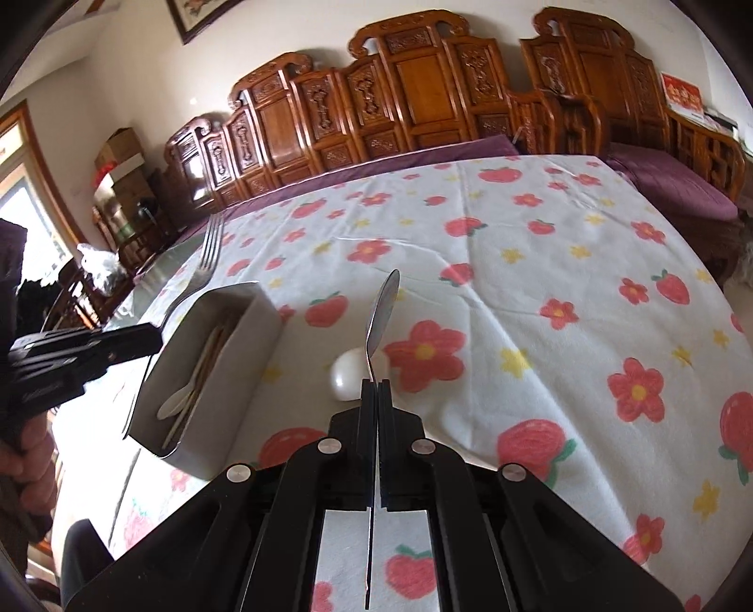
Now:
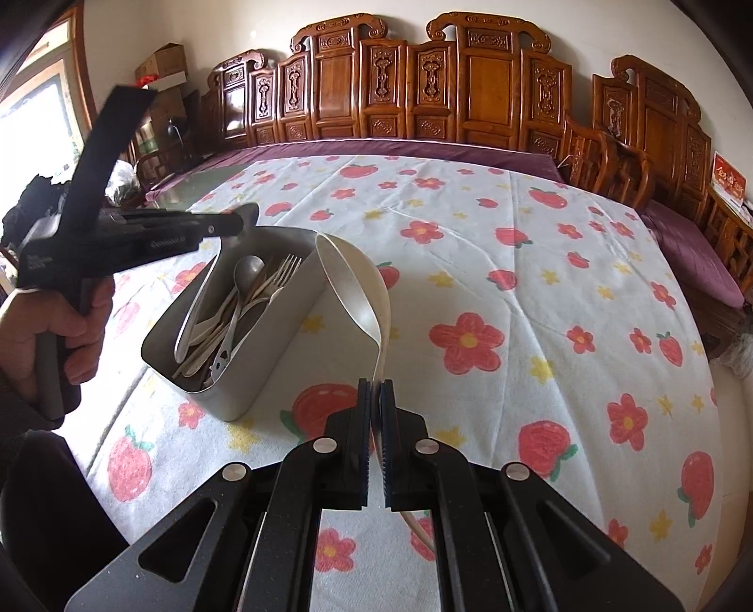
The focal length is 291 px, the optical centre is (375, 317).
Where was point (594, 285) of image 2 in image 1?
[565, 248]
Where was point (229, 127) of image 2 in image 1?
[196, 197]
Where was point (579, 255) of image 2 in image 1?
[542, 222]
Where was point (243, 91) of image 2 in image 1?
[199, 158]
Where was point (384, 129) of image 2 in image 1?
[338, 159]
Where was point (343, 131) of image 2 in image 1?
[301, 172]
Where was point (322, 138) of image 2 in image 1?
[283, 184]
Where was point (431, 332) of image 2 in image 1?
[383, 353]
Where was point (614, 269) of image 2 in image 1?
[585, 223]
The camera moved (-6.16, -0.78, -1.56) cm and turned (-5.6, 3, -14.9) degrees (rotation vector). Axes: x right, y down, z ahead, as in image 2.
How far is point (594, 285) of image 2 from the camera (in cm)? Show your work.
Match in image 1: (565, 248)
Lens distortion: too large to triangulate
Estimated depth ≈ 28.2 cm
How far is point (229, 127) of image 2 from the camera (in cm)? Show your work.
Match in image 1: (196, 197)
Lens distortion: too large to triangulate
Estimated depth ≈ 133.7 cm
